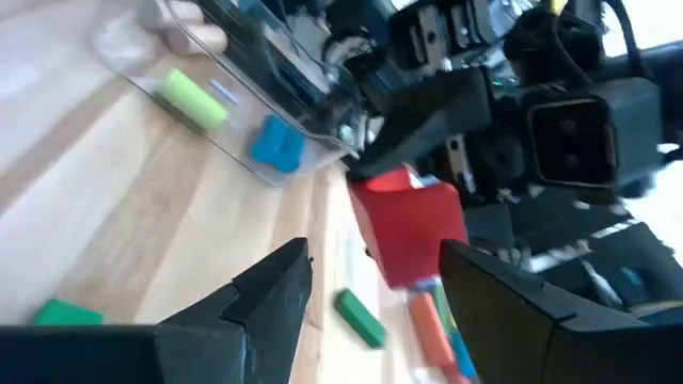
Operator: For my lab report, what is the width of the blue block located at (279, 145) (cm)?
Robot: 5 cm
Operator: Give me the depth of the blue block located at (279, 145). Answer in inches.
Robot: 15 in
